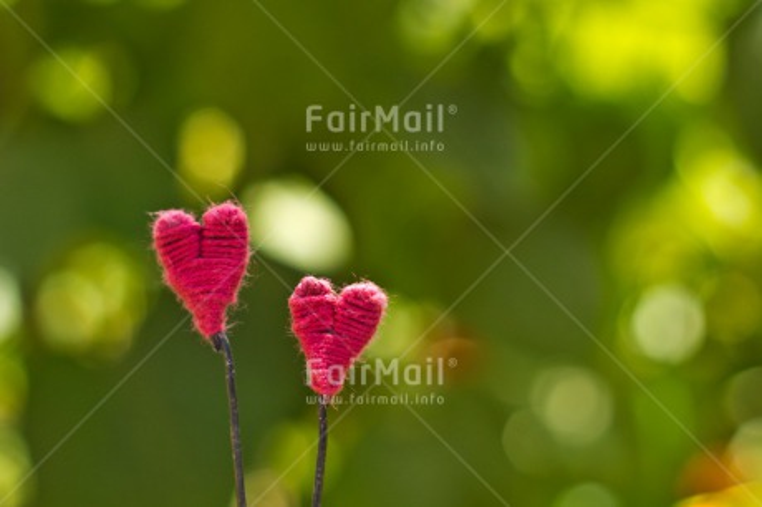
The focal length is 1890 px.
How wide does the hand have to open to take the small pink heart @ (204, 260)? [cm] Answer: 1.3
